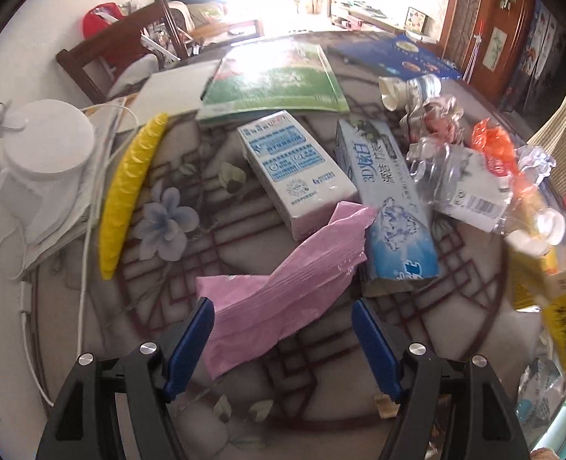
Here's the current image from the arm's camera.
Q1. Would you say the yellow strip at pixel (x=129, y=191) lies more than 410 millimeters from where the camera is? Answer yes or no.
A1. no

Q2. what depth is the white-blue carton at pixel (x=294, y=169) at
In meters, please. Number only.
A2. 0.168

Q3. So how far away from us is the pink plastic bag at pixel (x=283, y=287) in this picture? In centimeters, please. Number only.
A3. 12.2

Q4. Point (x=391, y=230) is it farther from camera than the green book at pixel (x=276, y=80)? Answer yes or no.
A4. no

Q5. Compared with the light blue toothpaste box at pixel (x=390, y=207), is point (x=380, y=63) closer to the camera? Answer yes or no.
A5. no

